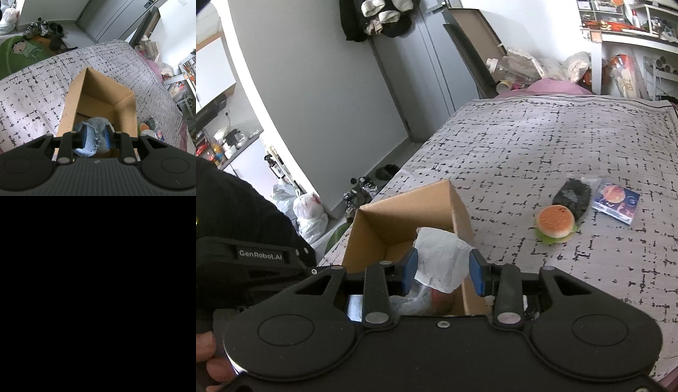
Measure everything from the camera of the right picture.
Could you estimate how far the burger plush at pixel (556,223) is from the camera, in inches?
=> 10.3 in
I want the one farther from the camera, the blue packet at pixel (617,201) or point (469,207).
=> Point (469,207)
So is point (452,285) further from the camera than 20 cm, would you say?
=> No
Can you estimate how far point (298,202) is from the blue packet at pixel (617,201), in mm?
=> 1456 mm
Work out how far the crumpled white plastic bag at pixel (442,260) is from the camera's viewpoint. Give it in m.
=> 0.133 m
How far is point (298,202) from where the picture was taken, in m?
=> 1.171 m
